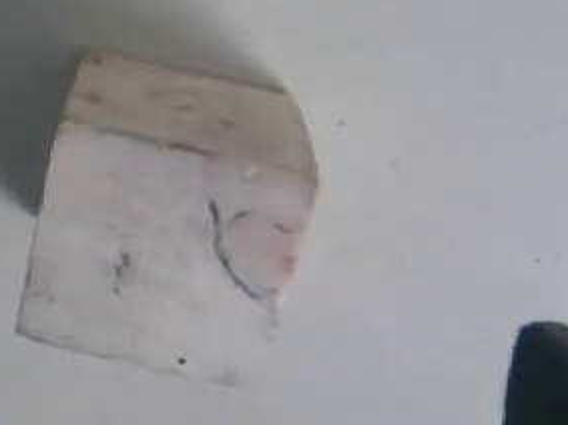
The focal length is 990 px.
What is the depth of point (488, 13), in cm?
18.3
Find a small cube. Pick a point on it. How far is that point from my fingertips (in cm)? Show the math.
Where the fingertips would meet: at (179, 380), depth ≈ 12.0 cm
Small cube: at (179, 187), depth ≈ 14.9 cm
Forward = object depth − fingertip depth = 14.9 − 12.0 = 2.9 cm
Right of the fingertips ≈ 0.0 cm
Down from the fingertips ≈ -2.1 cm
Distance = √(forward² + right² + down²) = √(2.9² + 0.0² + (-2.1)²) = 3.6 cm
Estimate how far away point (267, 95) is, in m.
0.18
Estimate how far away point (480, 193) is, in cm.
19.6
